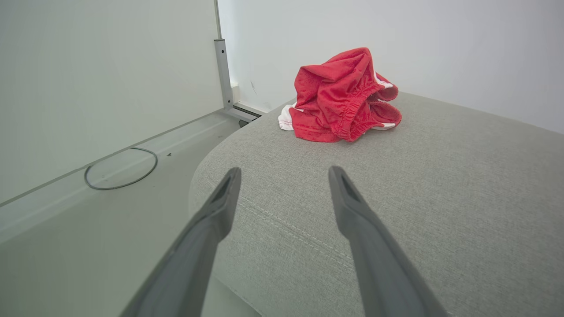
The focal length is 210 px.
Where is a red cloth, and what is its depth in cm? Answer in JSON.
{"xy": [339, 90], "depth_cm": 28.5}
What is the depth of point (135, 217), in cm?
63.1
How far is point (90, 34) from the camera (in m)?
0.560
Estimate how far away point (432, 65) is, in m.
0.586
